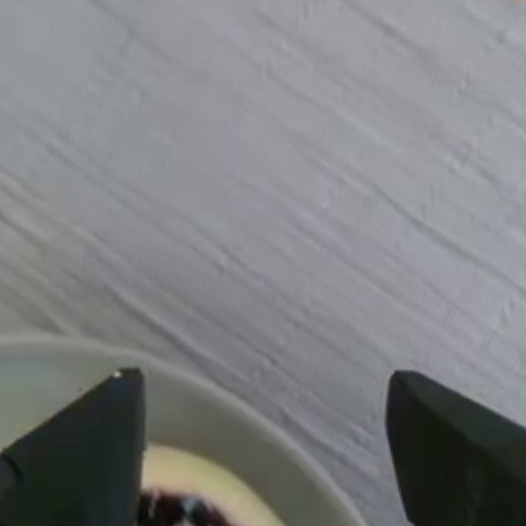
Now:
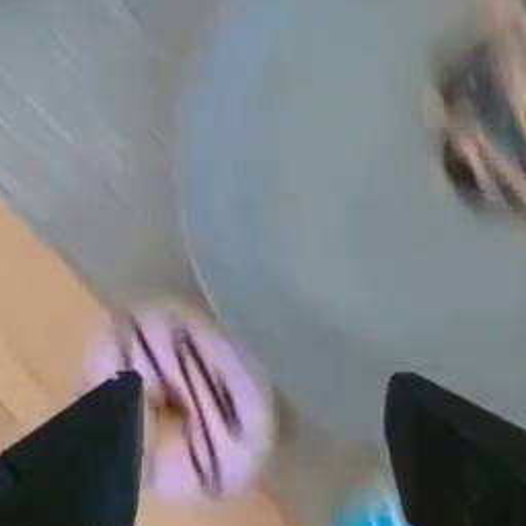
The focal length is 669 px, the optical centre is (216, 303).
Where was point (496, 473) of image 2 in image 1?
on the gripper
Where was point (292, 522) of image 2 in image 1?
out of view
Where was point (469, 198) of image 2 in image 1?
out of view
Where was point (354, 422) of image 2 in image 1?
out of view
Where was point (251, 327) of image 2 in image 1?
out of view
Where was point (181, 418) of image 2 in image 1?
out of view
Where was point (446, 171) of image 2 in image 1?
out of view
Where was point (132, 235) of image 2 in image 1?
out of view
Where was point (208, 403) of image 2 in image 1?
out of view
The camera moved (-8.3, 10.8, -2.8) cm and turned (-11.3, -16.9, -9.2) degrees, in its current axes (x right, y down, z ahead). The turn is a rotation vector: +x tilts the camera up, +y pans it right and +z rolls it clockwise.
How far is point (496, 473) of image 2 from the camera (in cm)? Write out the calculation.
Same point in image 1: it moves with the camera, so can't triangulate
Depth ≈ 7.5 cm
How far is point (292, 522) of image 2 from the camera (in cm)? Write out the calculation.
Same point in image 1: out of view, so can't triangulate
Depth ≈ 28.0 cm
